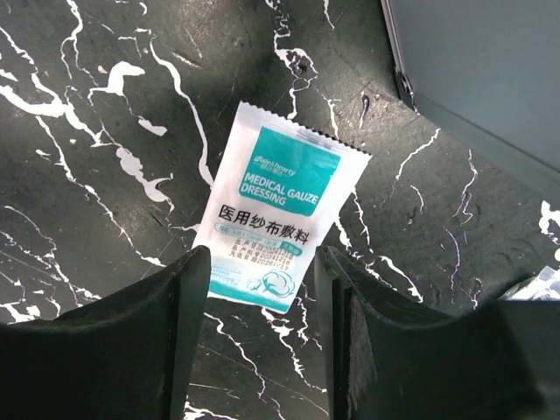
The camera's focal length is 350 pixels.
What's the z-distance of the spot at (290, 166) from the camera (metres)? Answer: About 0.146 m.
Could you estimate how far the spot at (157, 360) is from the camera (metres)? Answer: About 0.079 m.
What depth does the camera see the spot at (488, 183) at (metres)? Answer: About 0.157 m.
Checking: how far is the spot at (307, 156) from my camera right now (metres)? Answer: About 0.145 m.
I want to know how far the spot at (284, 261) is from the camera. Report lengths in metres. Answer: About 0.174 m.
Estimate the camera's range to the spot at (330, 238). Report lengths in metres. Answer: About 0.169 m.
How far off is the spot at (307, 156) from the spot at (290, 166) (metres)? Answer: About 0.008 m.
